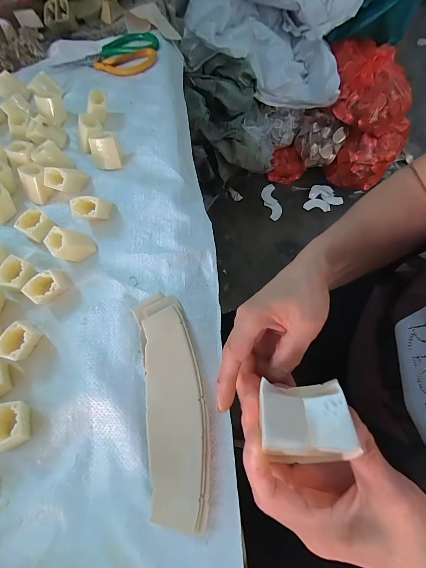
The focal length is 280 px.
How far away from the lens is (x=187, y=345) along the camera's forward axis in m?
0.278

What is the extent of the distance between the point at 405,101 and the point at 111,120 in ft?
3.751

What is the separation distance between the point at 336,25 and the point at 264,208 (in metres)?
0.661

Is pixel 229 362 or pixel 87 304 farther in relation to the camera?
pixel 87 304

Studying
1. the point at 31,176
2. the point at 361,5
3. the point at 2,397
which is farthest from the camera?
the point at 361,5

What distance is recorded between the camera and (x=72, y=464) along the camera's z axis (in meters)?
0.257

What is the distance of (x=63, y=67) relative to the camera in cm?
51.0

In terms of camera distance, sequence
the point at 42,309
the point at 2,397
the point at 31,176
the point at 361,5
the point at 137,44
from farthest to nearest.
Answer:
the point at 361,5, the point at 137,44, the point at 31,176, the point at 42,309, the point at 2,397

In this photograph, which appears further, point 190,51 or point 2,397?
point 190,51

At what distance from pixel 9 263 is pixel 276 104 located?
42.15 inches

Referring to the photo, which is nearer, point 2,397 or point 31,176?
point 2,397

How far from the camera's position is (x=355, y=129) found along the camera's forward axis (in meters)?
1.055

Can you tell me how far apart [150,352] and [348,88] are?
45.29 inches

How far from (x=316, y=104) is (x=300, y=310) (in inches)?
42.69

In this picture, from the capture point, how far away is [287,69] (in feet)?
3.345

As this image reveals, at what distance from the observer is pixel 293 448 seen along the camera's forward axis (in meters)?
0.146

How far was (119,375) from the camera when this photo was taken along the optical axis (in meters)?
0.278

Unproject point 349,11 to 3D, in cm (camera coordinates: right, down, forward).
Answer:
(47.9, -95.6, 99.6)

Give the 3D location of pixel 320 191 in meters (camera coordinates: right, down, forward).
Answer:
(0.458, -0.394, 1.194)

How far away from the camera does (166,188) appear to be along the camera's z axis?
1.222 feet

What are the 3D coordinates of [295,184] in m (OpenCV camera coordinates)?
(0.364, -0.436, 1.236)

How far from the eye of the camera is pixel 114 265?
338 millimetres

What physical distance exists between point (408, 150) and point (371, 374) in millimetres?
1376
